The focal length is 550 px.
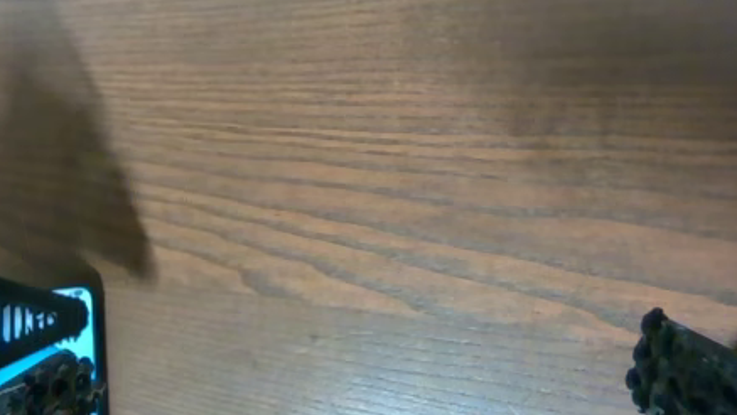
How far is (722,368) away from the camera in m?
0.08

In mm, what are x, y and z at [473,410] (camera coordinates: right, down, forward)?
(47, 92, 254)

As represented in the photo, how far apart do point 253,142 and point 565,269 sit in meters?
0.18

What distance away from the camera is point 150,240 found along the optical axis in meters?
0.33

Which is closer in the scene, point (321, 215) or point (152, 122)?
point (321, 215)

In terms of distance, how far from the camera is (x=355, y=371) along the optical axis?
27.4 cm

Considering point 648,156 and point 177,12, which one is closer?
point 648,156

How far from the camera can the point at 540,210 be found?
0.842 ft

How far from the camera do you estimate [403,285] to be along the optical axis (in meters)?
0.27

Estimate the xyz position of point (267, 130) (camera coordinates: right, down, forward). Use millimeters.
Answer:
(-58, -44, 310)

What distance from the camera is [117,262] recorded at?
0.33 meters

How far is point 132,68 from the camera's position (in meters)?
0.35

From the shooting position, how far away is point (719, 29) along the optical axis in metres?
0.24

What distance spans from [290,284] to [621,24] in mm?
206

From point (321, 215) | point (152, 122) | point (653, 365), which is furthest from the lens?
point (152, 122)

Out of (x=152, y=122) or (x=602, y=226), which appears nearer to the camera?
(x=602, y=226)

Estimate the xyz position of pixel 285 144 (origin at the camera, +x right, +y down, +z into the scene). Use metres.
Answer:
(-0.047, -0.036, 0.304)

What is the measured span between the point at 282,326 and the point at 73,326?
0.10 m

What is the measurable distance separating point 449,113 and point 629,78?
8.3cm

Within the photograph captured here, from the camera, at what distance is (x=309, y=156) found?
29.8 centimetres

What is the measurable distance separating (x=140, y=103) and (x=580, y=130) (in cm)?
26.2

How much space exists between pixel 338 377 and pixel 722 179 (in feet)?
0.64

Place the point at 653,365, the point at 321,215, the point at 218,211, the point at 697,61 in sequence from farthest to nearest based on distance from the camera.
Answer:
the point at 218,211 > the point at 321,215 > the point at 697,61 > the point at 653,365
